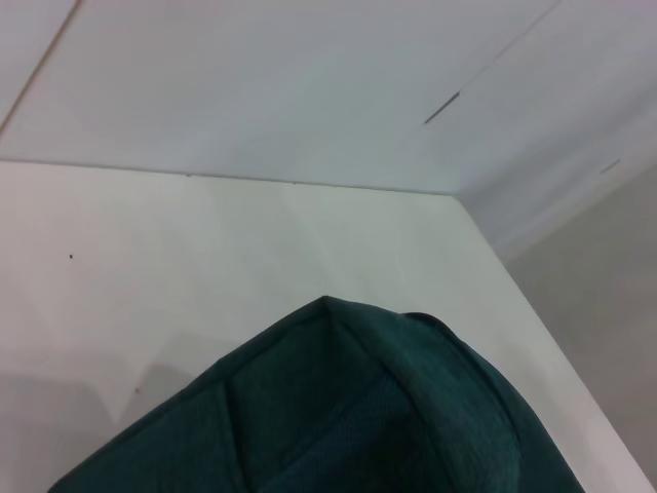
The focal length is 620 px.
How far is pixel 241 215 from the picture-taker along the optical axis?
0.504 meters

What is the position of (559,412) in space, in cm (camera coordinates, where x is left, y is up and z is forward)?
(-26.8, -18.4, 71.2)

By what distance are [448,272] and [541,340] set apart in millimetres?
177

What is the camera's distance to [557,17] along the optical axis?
0.528m

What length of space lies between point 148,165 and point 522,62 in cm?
34.9

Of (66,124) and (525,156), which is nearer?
(66,124)

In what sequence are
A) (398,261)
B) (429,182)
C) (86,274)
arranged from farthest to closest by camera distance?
1. (429,182)
2. (398,261)
3. (86,274)

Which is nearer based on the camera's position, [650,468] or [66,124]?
[66,124]

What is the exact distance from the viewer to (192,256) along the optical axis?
0.437 meters

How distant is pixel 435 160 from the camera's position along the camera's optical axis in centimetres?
70.4

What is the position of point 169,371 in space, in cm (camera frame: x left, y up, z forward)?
(8.9, -7.1, 36.7)

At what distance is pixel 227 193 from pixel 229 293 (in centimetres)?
10.1

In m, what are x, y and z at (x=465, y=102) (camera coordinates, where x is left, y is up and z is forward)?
(-0.136, 0.140, 0.596)

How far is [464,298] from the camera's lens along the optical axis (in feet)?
2.335

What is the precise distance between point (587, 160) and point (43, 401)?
3.133 feet

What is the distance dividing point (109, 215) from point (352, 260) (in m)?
0.247

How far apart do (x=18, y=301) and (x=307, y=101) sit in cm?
24.4

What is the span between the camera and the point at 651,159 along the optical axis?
1303mm

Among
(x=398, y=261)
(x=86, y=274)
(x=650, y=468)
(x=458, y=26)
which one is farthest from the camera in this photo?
(x=650, y=468)

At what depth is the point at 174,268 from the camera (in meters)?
0.417

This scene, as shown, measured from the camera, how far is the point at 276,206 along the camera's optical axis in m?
0.547

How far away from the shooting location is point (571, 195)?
122.6 cm

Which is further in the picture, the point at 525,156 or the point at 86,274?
the point at 525,156
